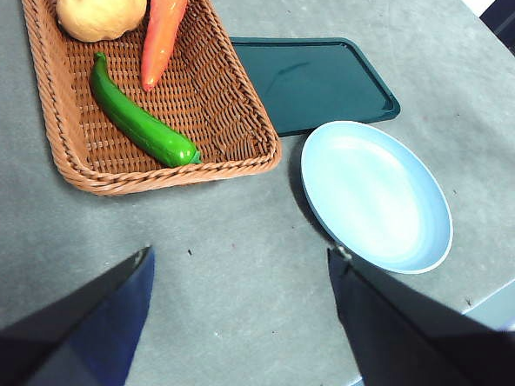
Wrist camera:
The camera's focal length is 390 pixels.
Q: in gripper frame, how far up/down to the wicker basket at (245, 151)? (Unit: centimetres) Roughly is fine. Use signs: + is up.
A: -4
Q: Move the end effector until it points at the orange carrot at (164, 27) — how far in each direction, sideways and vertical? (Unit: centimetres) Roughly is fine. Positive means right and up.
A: [-8, 7]
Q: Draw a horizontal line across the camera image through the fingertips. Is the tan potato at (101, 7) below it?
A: no
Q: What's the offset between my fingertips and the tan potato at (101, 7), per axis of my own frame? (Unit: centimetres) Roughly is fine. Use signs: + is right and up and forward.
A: [-14, 9, 31]
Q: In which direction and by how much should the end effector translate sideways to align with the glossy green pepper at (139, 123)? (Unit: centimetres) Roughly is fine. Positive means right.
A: -9
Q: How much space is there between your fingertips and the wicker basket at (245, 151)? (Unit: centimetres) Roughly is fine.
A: 25
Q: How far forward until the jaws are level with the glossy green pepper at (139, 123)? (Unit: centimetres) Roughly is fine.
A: 23
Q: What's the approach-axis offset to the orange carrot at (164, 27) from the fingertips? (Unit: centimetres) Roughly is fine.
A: 33
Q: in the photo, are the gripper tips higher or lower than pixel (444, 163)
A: lower
